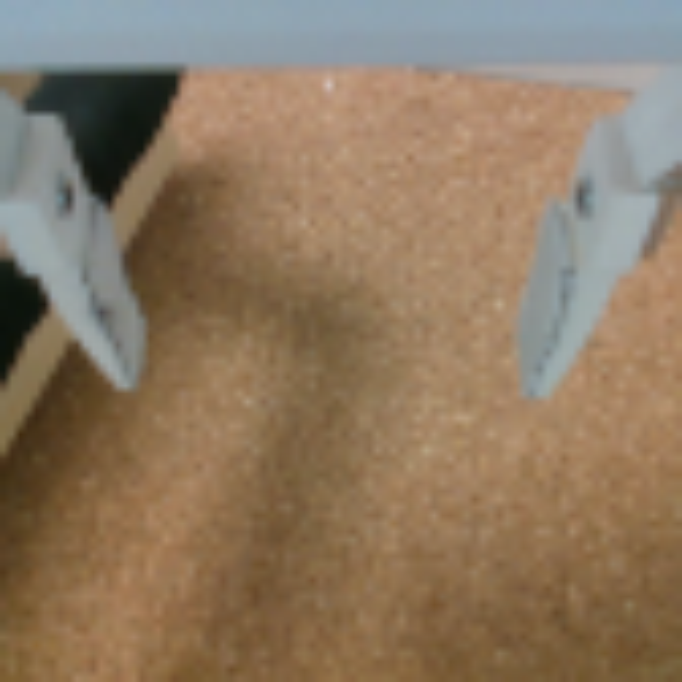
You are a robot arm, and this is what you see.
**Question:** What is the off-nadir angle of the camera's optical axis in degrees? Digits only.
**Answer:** 33

